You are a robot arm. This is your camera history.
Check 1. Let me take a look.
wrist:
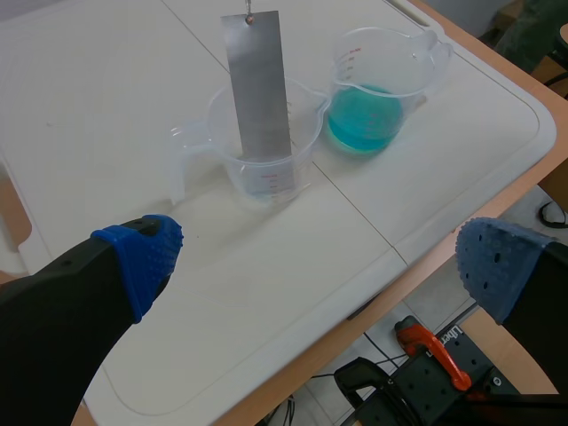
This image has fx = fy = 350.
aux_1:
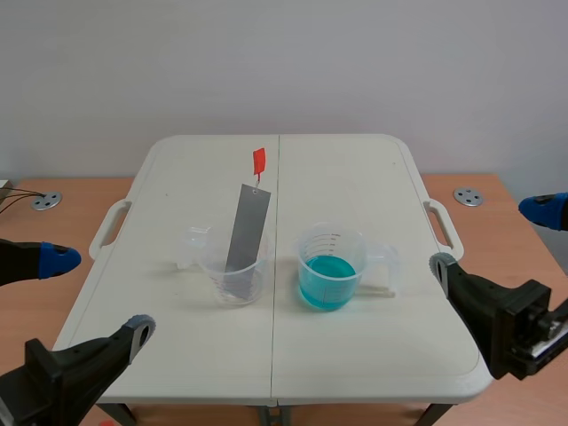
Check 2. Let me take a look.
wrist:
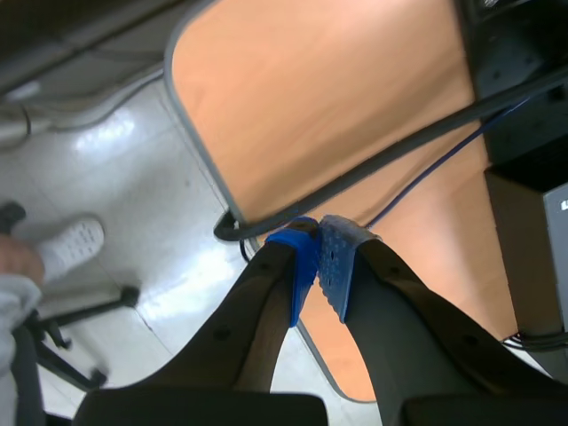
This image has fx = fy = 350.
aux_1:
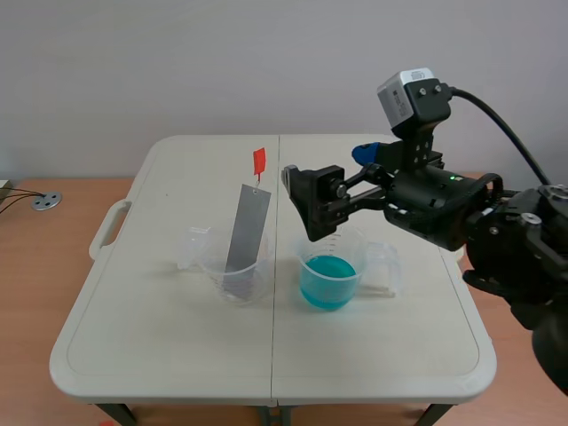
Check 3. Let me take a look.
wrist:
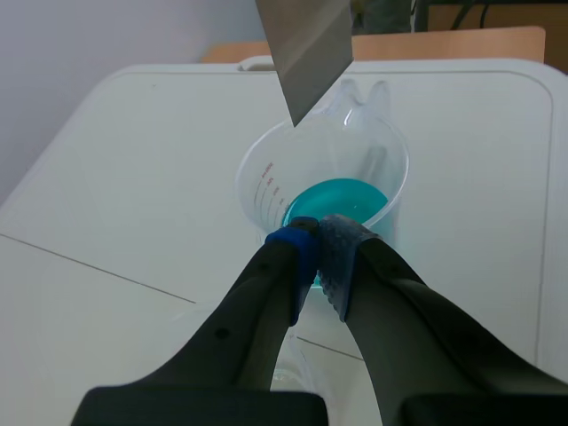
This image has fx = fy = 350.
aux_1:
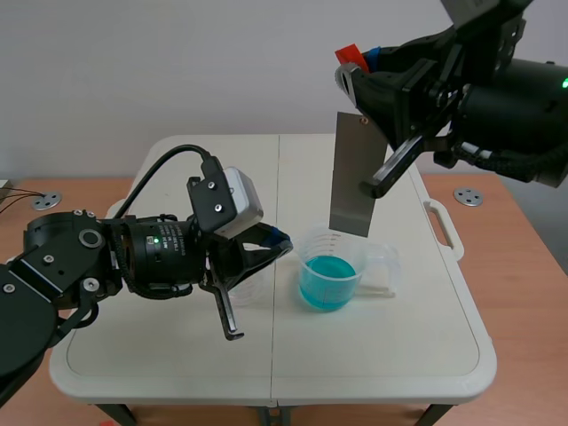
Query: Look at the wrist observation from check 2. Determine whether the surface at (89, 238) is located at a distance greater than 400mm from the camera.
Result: Yes.
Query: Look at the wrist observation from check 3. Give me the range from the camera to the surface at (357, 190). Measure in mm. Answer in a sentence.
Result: In camera coordinates, the surface at (357, 190) has a depth of 247mm.
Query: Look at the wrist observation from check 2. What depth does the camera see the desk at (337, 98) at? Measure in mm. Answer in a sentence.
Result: By my estimate, the desk at (337, 98) is 306mm from the camera.
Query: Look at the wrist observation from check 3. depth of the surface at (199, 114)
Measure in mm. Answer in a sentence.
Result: The camera depth at the surface at (199, 114) is 391mm.
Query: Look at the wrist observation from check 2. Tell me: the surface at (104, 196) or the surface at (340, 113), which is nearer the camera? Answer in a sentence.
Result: Between the surface at (104, 196) and the surface at (340, 113), the one more in the foreground is the surface at (340, 113).
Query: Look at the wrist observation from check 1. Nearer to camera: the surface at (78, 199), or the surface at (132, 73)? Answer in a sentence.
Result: The surface at (78, 199) and the surface at (132, 73) differ in depth, and the closer of them is the surface at (78, 199).
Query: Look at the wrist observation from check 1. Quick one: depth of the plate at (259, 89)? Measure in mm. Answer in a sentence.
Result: In camera coordinates, the plate at (259, 89) has a depth of 286mm.
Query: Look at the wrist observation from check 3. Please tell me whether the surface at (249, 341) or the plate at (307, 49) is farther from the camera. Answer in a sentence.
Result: Given the surface at (249, 341) and the plate at (307, 49), the farther one from the lens is the plate at (307, 49).
